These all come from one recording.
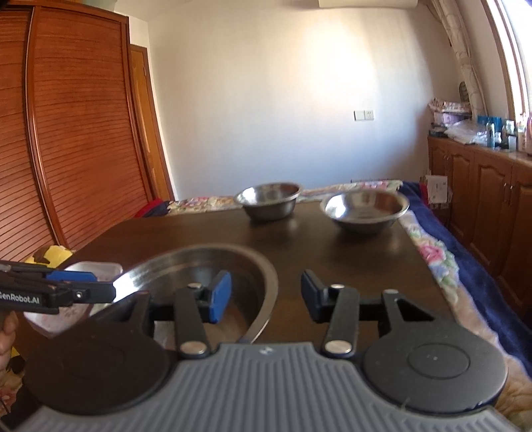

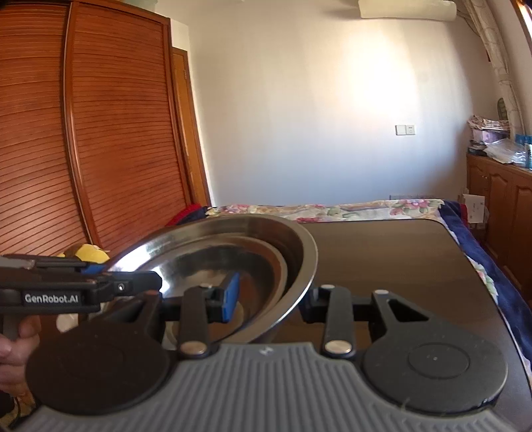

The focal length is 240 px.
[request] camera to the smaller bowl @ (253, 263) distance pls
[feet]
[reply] 0.5
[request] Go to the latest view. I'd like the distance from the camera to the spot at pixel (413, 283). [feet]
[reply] 0.8
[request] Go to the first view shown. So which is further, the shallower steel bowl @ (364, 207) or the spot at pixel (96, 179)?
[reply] spot at pixel (96, 179)
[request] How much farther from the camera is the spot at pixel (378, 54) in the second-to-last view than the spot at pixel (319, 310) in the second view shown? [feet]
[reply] 4.7
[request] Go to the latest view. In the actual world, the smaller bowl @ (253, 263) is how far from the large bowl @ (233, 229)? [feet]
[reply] 0.1
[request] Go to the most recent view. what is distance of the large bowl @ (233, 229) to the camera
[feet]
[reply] 0.6
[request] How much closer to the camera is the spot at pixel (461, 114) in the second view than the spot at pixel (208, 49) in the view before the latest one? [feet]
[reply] 1.3
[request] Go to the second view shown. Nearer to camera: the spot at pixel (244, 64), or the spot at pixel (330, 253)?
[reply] spot at pixel (330, 253)
